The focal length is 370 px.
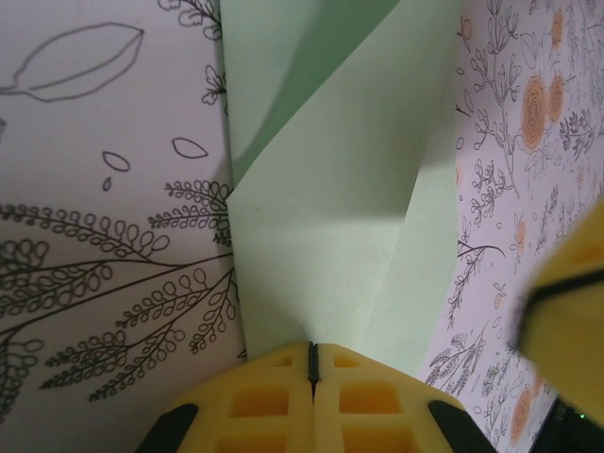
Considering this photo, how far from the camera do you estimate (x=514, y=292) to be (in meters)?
0.211

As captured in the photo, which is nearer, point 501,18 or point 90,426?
point 90,426

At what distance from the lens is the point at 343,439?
0.180 ft

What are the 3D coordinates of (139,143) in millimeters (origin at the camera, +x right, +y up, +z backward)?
(-28, 14, -62)

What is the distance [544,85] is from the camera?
0.668 ft

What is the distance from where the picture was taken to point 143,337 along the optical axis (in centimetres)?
6.7

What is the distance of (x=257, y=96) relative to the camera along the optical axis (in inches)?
2.93

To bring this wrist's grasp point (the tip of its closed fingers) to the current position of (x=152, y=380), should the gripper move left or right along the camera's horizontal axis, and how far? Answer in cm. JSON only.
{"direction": "left", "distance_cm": 3.1}

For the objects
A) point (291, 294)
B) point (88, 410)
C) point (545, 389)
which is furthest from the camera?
point (545, 389)

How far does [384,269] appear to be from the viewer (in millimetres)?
111

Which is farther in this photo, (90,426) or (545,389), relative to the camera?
(545,389)

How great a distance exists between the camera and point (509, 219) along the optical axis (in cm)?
19.0

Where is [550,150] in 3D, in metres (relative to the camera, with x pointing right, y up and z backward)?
(0.153, 0.048, -0.227)

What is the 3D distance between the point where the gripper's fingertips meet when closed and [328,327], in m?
0.009

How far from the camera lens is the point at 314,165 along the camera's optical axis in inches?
3.33

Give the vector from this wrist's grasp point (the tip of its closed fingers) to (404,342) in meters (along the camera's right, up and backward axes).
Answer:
(0.033, -0.006, -0.034)

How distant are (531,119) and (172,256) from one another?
0.204m

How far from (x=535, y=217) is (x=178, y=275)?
0.738ft

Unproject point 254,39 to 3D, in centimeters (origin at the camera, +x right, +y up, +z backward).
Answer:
(-1.0, 3.7, -7.3)

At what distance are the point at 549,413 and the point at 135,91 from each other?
15.91 inches

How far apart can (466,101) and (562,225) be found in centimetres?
18.5

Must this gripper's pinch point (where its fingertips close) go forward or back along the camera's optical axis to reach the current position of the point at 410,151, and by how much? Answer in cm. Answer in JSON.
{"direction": "forward", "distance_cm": 1.8}

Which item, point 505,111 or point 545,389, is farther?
point 545,389

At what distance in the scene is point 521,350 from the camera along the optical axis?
2.54 inches

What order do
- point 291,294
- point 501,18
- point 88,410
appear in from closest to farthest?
1. point 88,410
2. point 291,294
3. point 501,18

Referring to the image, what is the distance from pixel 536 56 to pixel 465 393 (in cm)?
17.6

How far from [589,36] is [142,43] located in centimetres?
31.8
